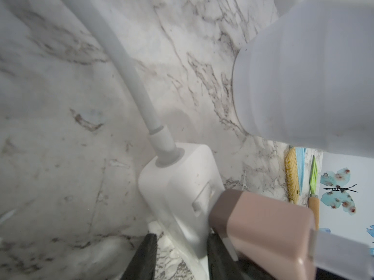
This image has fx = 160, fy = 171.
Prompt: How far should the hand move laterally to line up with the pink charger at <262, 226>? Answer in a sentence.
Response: To line the gripper up with the pink charger at <262, 226>, it needs to move 3.8 centimeters right.

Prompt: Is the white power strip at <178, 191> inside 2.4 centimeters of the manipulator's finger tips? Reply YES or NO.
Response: NO.

